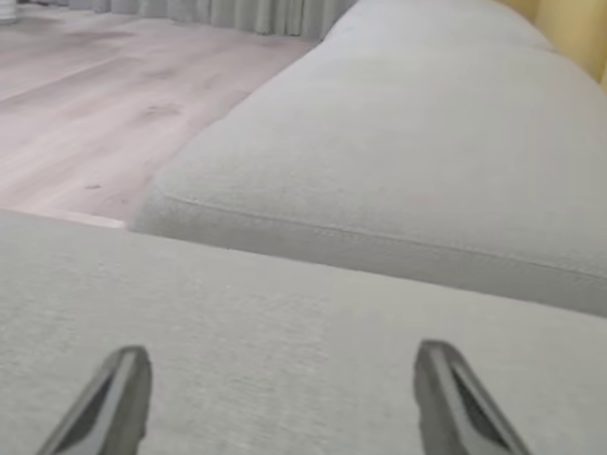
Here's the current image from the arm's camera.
Seen from the camera, point [44, 88] lies at a depth of 222 cm.
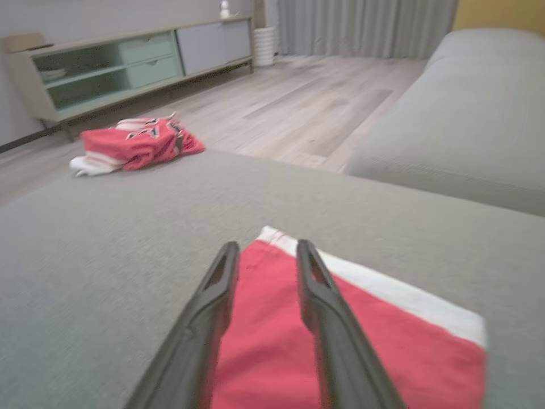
Seen from the camera, the jersey seen at [135, 141] lies at a depth of 45 cm.
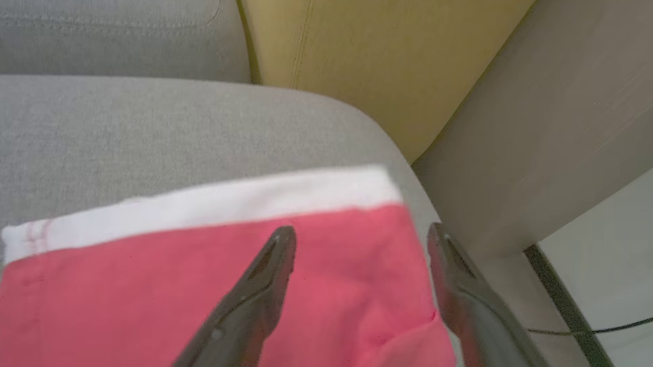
Seen from the camera, point [536, 167] lies at a depth of 43 cm.
